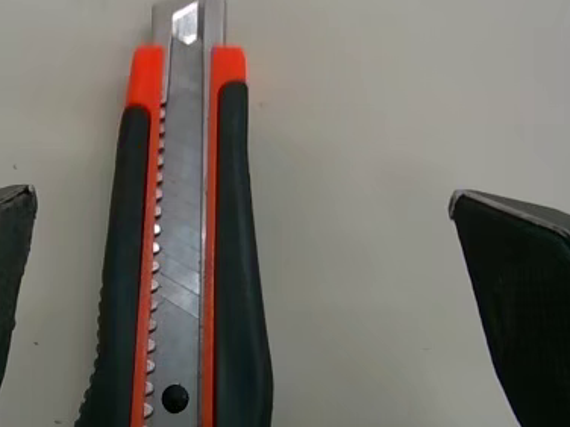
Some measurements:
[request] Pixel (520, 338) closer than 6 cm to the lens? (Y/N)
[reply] N
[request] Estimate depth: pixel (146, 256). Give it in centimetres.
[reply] 12.0 cm
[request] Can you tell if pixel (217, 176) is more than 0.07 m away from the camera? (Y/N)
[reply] Y
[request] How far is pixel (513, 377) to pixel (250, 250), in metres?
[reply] 0.053 m
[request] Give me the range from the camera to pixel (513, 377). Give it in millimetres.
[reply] 85 mm
